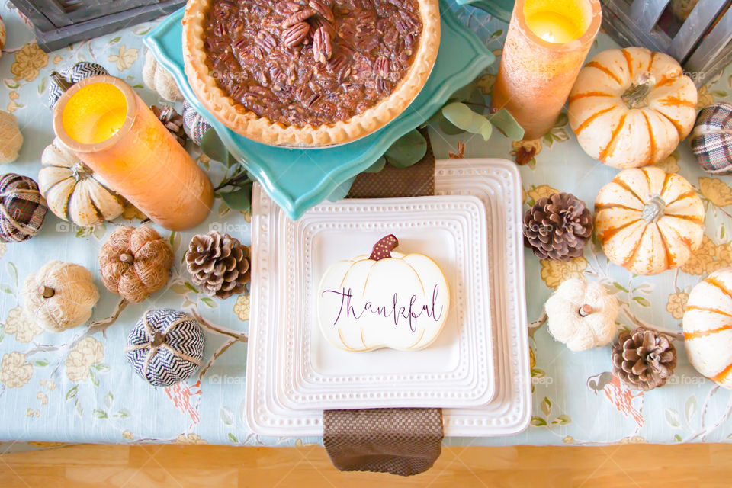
[INFO] the eucalyptus sprig @ [233, 175] distance from the brown burlap napkin @ [386, 427] (inches): 12
[INFO] range to the orange flameless candle @ [133, 151] (inches): 25
[INFO] the stacked white plate @ [388, 374] / the orange flameless candle @ [133, 151] distance (inches): 12
[INFO] distance from camera to the white square dinner plate @ [499, 322] (inches): 28
[INFO] estimated depth of the white pumpkin with orange stripes @ [631, 107] (inches): 29
[INFO] distance the white square dinner plate @ [499, 322] to the white pumpkin with orange stripes @ [631, 107] (inches): 10
[INFO] depth of point [332, 96] (inches): 27
[INFO] camera-to-eucalyptus sprig @ [233, 175] distance (inches): 31
